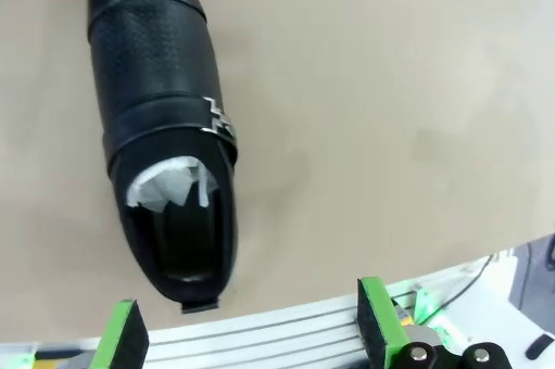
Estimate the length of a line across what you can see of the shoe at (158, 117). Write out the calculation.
True span: about 7.4 cm
Endpoints: (104, 125), (223, 109)
Apparent span = sqrt((223 - 104)^2 + (125 - 109)^2) = 120 px
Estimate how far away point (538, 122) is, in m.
0.378
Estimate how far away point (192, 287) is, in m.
0.244
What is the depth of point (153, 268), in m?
0.238
